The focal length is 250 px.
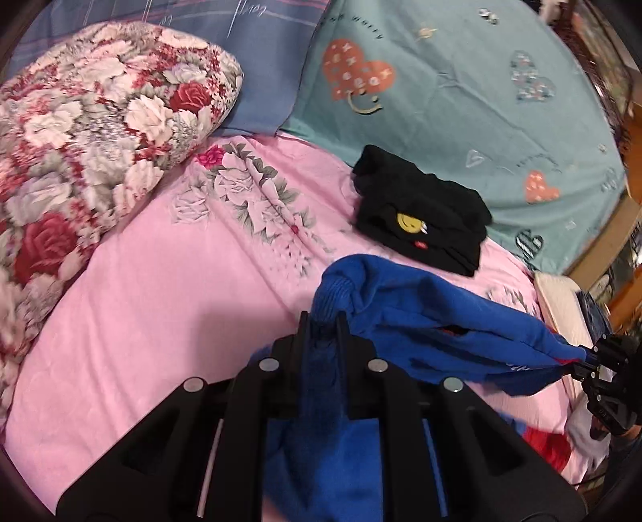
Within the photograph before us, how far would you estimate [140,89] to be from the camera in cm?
19.7

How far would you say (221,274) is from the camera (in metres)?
0.25

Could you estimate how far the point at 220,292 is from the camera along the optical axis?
0.23 meters

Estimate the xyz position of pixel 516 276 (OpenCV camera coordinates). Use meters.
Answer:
(0.537, 0.056, 0.523)

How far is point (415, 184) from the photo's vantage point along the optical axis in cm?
35.5

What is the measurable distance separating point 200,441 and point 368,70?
1.806ft

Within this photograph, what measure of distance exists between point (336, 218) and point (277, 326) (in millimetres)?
187

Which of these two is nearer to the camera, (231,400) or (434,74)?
(231,400)

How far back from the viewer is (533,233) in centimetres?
60.4

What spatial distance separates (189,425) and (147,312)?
0.19m

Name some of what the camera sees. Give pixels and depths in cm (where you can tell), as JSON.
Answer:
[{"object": "teal heart-print blanket", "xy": [481, 88], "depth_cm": 35.9}, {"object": "floral quilt roll", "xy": [88, 133]}, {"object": "pink floral bedsheet", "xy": [160, 301], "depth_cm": 19.9}, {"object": "folded black garment", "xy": [421, 217], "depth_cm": 34.3}, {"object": "blue pants", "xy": [421, 321]}]

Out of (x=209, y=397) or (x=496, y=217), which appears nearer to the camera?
(x=209, y=397)

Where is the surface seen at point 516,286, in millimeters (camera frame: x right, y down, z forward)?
(522, 81, 504)

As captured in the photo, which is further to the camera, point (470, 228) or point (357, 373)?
point (470, 228)

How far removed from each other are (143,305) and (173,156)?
0.20 metres

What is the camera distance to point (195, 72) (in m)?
0.26

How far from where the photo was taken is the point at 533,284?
56.3 cm

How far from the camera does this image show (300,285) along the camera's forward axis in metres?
0.28
